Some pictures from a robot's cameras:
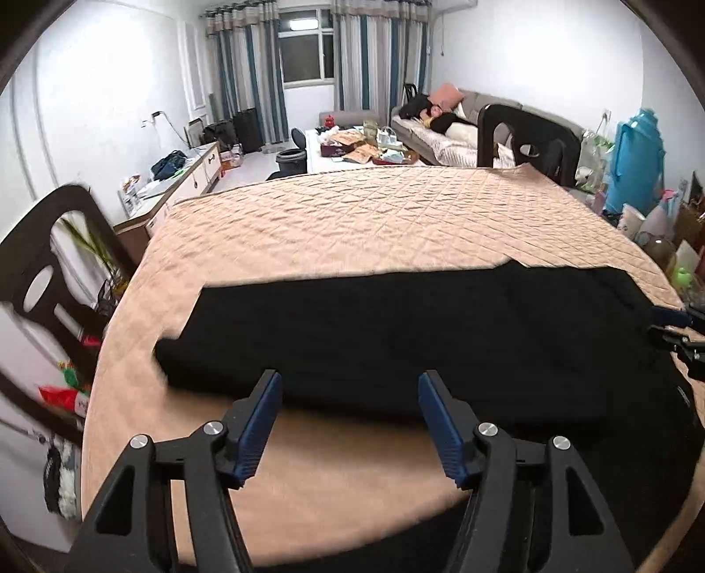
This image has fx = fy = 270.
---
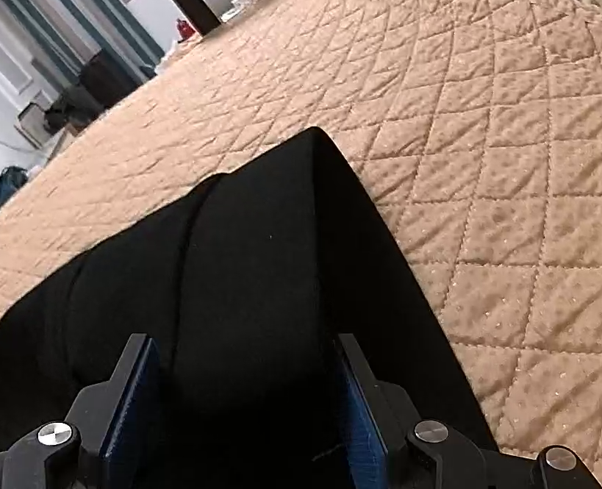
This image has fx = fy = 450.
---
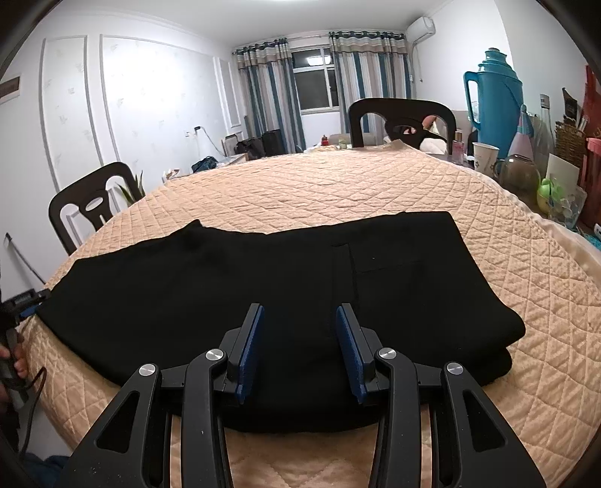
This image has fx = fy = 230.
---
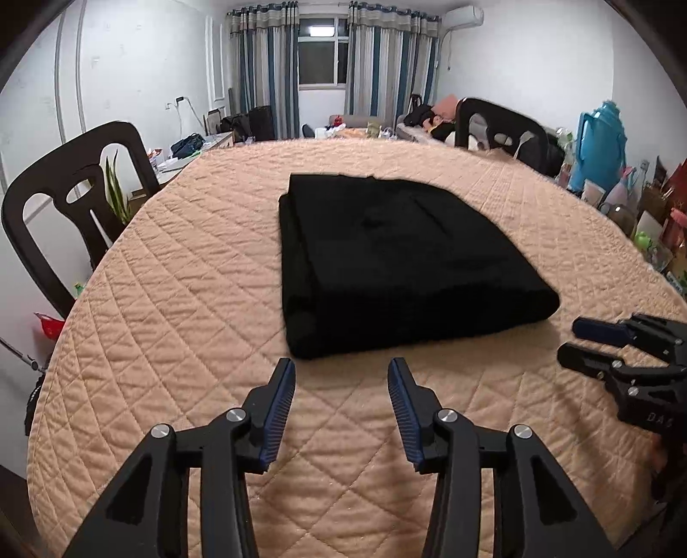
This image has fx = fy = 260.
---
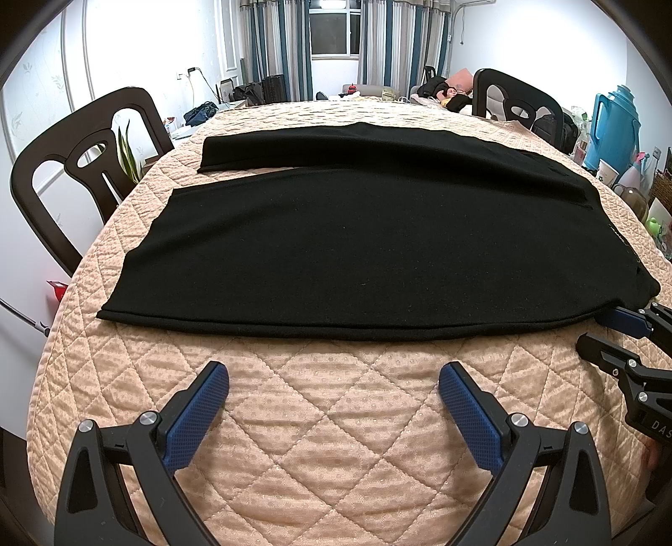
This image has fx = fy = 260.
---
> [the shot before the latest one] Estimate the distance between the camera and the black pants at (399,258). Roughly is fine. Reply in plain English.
Close to 175 mm.
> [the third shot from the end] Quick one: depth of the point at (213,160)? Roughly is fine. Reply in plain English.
2325 mm.
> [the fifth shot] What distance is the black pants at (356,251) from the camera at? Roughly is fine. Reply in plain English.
Approximately 156 mm.
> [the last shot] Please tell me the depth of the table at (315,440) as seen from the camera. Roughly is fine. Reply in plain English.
93 mm, roughly.
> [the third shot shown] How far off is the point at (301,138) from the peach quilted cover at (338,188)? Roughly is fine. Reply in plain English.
They're about 4082 mm apart.
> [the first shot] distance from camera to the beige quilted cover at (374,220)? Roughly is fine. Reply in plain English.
The camera is 340 mm from the beige quilted cover at (374,220).
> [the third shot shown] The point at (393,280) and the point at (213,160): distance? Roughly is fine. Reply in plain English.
2613 mm or so.
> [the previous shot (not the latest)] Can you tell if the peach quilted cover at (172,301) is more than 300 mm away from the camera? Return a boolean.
False
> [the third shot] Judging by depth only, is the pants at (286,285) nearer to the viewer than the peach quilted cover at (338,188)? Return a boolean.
True
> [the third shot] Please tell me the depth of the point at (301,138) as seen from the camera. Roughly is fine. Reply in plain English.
3944 mm from the camera.
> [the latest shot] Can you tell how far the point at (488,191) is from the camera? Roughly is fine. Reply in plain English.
Maybe 207 mm.
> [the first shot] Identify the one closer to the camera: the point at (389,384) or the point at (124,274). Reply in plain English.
The point at (389,384) is closest.
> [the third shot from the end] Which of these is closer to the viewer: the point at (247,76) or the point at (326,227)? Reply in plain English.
The point at (326,227) is in front.
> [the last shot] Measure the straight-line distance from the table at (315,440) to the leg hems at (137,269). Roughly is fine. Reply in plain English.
approx 169 mm
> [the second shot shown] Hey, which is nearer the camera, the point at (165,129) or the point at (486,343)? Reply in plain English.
The nearer one is the point at (486,343).
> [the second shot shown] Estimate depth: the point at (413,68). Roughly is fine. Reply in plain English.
That's 254 mm.
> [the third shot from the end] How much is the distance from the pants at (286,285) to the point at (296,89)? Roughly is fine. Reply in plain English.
They're about 4439 mm apart.
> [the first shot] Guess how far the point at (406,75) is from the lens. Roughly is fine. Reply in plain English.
It's roughly 2879 mm from the lens.
